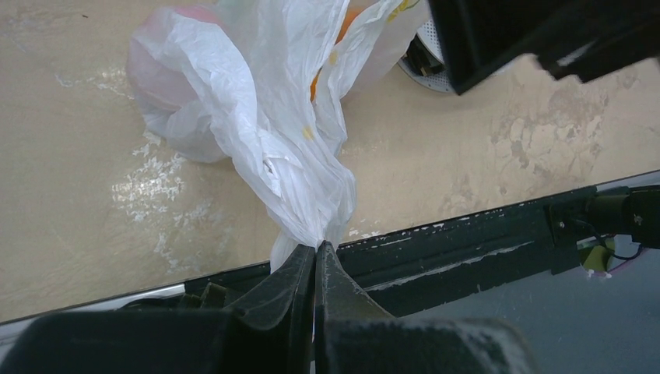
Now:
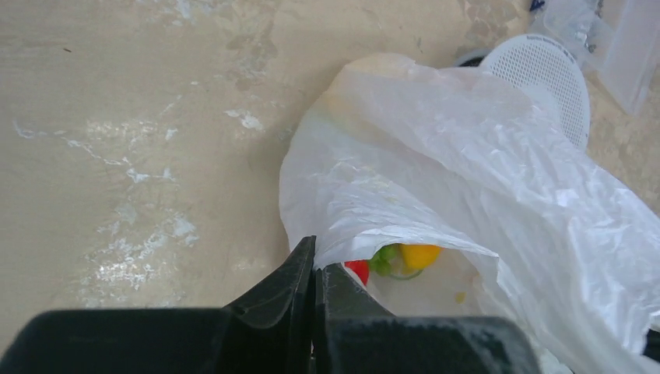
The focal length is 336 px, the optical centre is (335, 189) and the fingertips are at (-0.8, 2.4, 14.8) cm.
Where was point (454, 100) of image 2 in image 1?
out of view
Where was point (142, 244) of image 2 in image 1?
[170, 161]
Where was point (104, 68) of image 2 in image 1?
[115, 26]
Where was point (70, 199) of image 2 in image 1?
[107, 131]
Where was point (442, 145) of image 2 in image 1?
out of view
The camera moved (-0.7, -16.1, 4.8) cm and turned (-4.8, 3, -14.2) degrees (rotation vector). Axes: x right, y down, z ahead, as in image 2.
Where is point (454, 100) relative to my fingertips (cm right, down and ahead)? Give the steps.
Same point in image 1: out of view, so can't triangulate
Depth ≈ 22.2 cm
Right of the camera = (x − centre x) × depth / focal length = (454 − 335) × 22.2 / 336 = 7.9 cm
Down from the camera = (y − centre y) × depth / focal length = (100 − 189) × 22.2 / 336 = -5.9 cm
Offset = (right, down, depth) − fingertips = (7.9, -5.9, 22.2) − (-0.8, 2.4, 14.8) = (8.7, -8.3, 7.4) cm
Is that point where the fingertips would close? no
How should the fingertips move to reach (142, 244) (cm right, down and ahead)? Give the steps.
Same point in image 1: (170, 161)
Lens distortion: small
Corrected for the turn = (170, 161) rotated by (4.8, -3, 14.2) degrees = (161, 88)
Shift in y = 88 − 244 = -156 px
Pixels from centre = 88 − 189 = -101 px
Depth = (focal length × move down − pixels from centre × move ahead) / shift = (336 × (-16.1) − (-101) × 4.8) / (-156) = (-5409.6 − (-484.8)) / (-156) = -4924.8 / (-156) = 31.6 cm
Right of the camera ≈ -18.5 cm
Down from the camera ≈ 5.1 cm
Offset = (right, down, depth) − fingertips = (-18.5, 5.1, 31.6) − (-0.8, 2.4, 14.8) = (-17.7, 2.7, 16.8) cm
Is that point where the fingertips would close? no
